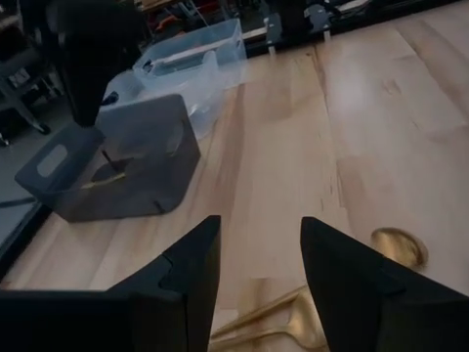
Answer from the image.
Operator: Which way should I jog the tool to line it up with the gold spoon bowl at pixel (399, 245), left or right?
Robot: right
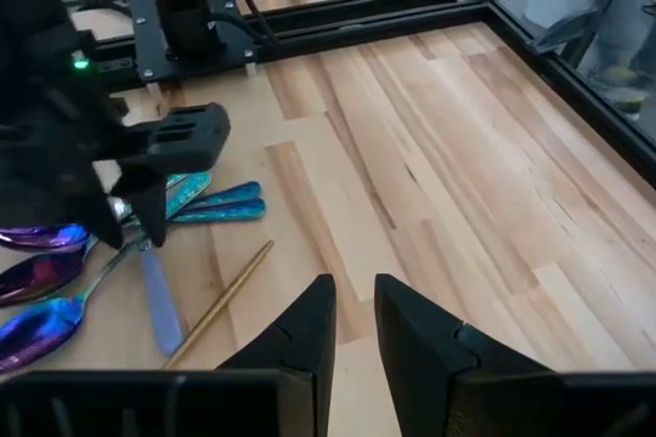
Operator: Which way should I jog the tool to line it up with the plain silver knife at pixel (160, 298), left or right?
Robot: left
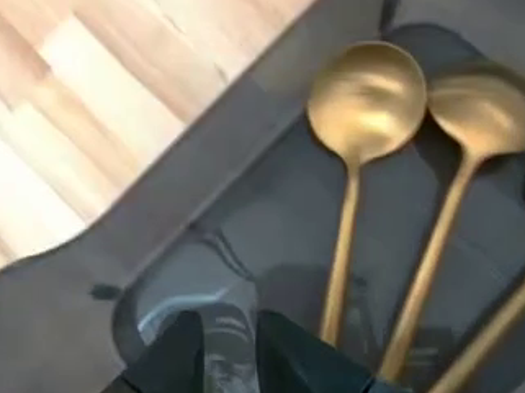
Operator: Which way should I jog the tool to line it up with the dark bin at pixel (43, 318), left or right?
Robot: left
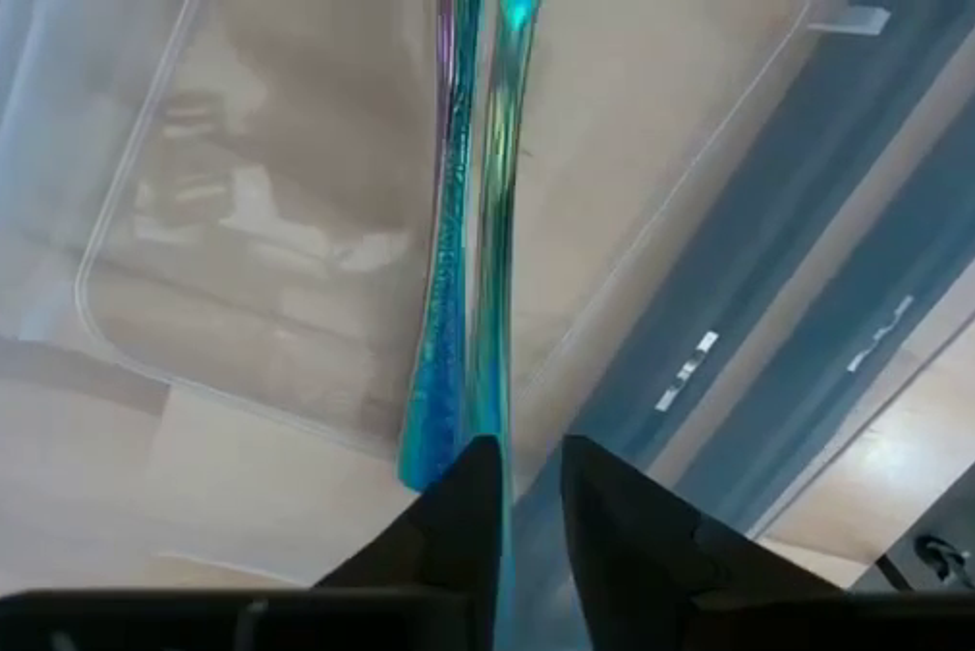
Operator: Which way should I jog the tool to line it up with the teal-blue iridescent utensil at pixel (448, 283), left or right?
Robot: left
